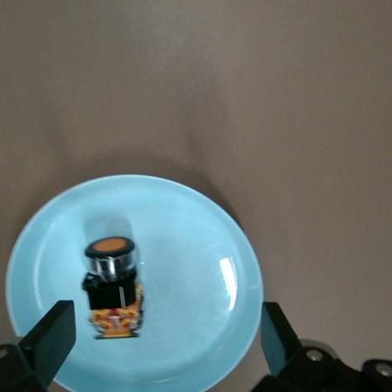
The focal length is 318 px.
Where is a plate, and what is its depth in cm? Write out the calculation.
Position in the image: (238, 261)
Opposite edges: (6, 283), (262, 283)
Size in the image = 262 − 6 = 256 px
Actual size ≈ 18.4 cm
Depth = focal length × actual size ÷ size in the image = 318 × 18.4 ÷ 256 = 22.9 cm
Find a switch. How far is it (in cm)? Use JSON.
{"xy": [113, 281], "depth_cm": 21.8}
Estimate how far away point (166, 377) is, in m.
0.258
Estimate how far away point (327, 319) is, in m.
0.260
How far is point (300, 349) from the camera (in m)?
0.110
